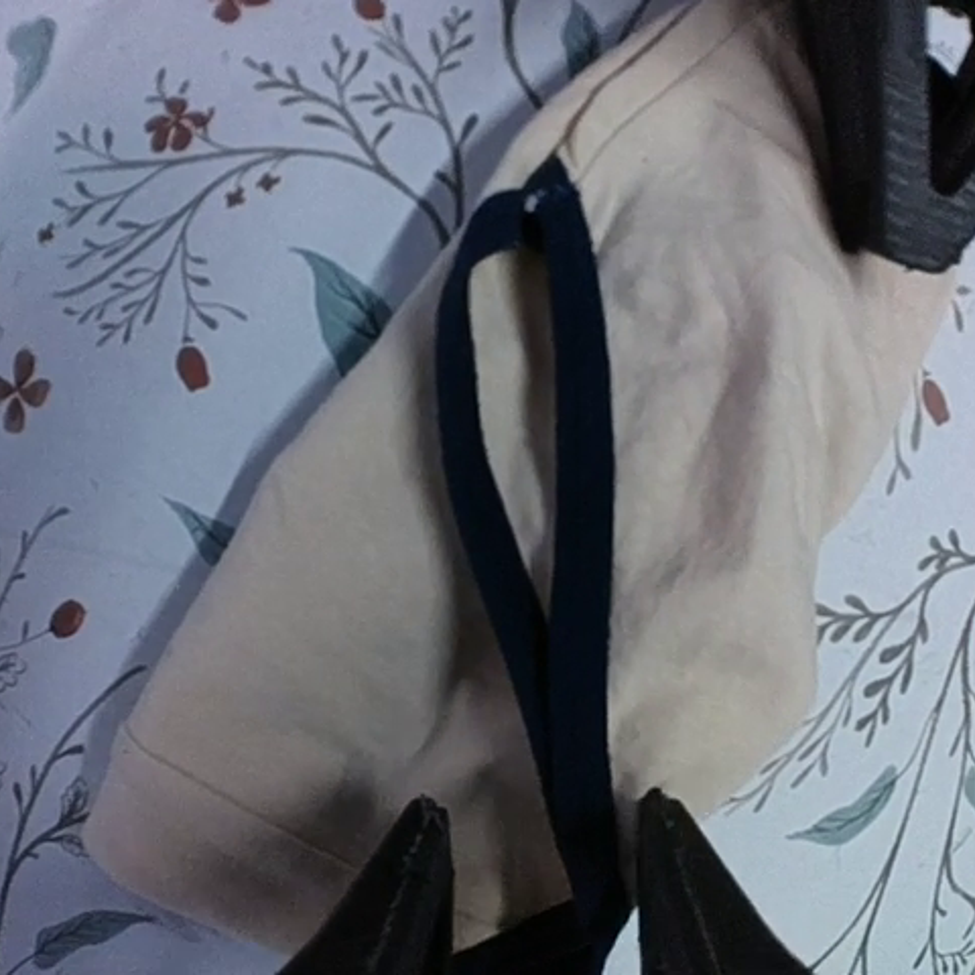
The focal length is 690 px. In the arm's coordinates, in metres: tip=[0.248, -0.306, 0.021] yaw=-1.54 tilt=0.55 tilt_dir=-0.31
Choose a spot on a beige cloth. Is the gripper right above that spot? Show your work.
Beige cloth: at (328, 689)
Spot straight below the gripper: (546, 827)
Gap right in the picture ~ -0.031 m
Gap up in the picture ~ 0.021 m
Picture right, in the arm's axes = (cos(yaw), sin(yaw)) = (cos(-1.54), sin(-1.54)) = (0.031, -1.000)
Picture up, in the arm's axes = (-sin(yaw), cos(yaw)) = (1.000, 0.031)
Move = gap right * picture right + gap up * picture up = -0.031 * (0.031, -1.000) + 0.021 * (1.000, 0.031) = (0.020, 0.032) m
New position = tip + move = (0.248, -0.306) + (0.020, 0.032) = (0.268, -0.274) m
Length of the move = sqrt(0.020**2 + 0.032**2) = 0.038 m
Lined up (within 0.02 m)? 0.038 >= 0.02, so no
